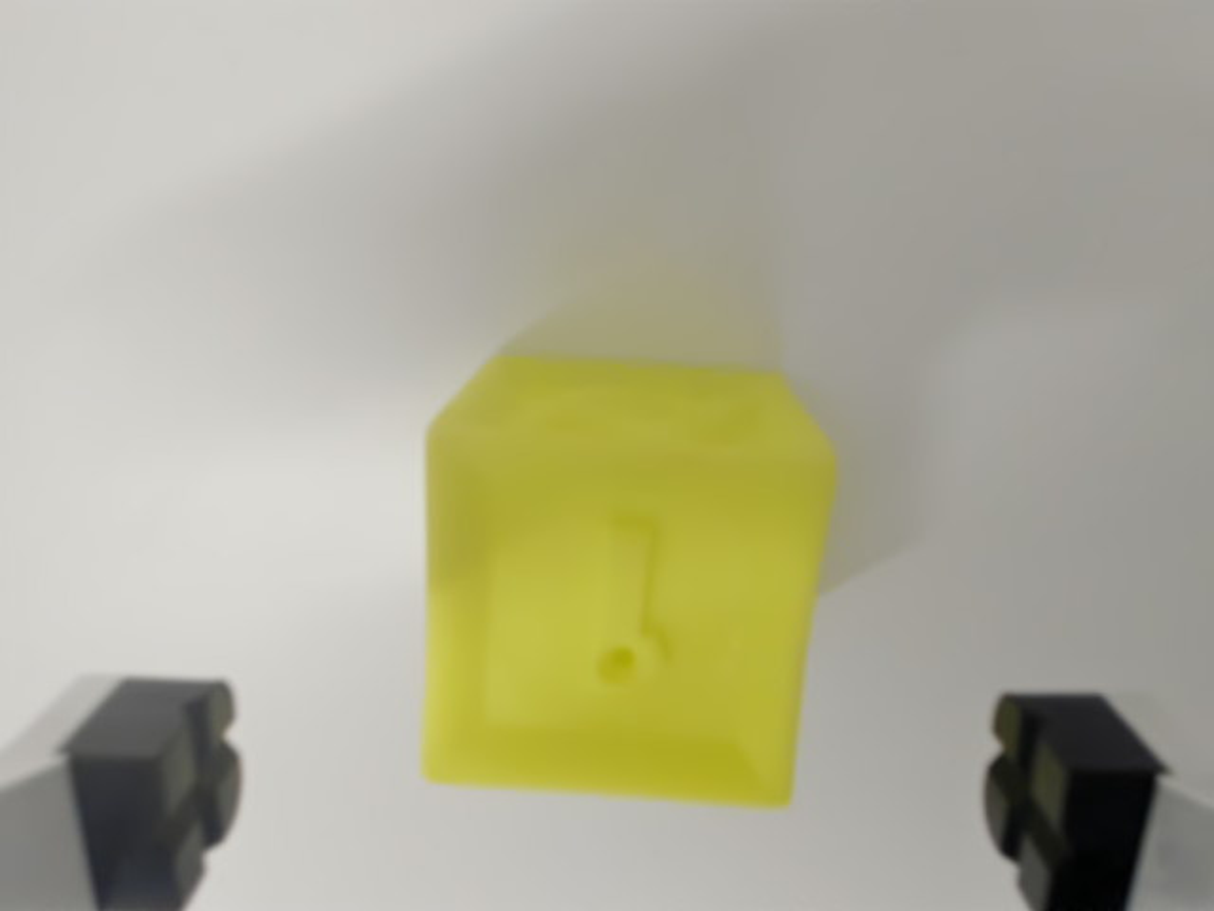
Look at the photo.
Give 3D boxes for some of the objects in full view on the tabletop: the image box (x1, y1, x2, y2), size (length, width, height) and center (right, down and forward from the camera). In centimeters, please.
1. yellow cube: [423, 357, 835, 805], [5.5, 5.3, 5.2], [0.2, 1.6, 15.7] cm

